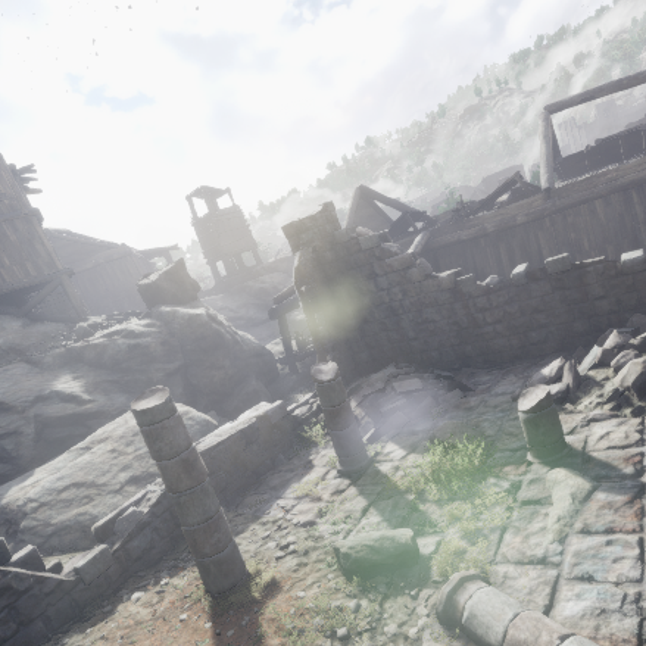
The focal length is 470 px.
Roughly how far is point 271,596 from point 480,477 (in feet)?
12.4

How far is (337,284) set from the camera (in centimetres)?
1426

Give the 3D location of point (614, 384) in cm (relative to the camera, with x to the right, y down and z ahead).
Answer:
(540, 115, 829)

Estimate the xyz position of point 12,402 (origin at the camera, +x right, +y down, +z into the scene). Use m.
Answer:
(-9.34, 2.46, 14.77)

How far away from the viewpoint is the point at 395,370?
12.9 metres

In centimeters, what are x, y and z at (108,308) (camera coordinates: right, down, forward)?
(-1664, -100, 3826)

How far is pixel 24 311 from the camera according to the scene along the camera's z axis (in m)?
22.1

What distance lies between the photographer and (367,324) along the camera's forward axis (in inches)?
568

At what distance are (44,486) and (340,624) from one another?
27.7 ft

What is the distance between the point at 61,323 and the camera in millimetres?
22350

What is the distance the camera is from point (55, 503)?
10.3 meters

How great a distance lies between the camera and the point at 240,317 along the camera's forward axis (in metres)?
36.0

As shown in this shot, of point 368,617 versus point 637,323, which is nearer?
point 368,617

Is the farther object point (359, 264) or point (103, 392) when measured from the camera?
point (103, 392)

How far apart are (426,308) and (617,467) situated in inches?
293

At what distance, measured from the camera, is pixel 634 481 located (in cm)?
598

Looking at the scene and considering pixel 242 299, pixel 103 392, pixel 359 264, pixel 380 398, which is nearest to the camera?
pixel 380 398

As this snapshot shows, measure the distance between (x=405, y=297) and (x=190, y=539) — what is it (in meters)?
9.09

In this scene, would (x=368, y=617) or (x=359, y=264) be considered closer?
(x=368, y=617)

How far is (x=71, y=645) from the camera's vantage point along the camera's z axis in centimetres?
652

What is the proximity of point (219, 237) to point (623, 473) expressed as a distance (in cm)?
4141

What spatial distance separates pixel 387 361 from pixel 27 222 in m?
18.1

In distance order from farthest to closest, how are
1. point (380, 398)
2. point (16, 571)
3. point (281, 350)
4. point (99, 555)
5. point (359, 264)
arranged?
point (281, 350) → point (359, 264) → point (380, 398) → point (99, 555) → point (16, 571)
